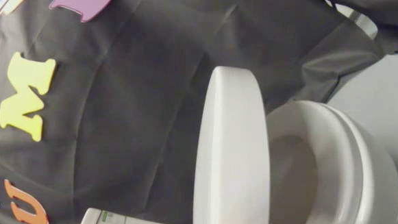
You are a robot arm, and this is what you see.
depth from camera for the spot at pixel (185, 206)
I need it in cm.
Around 110.5 cm.

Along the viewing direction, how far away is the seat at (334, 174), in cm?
Around 20.2 cm.

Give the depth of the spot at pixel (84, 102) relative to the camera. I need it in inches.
Close to 35.7 in.

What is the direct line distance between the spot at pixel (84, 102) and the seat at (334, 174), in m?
About 0.994 m.

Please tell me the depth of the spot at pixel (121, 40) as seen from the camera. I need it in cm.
It's 91.2 cm away.

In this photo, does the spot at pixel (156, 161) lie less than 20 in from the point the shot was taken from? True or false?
False

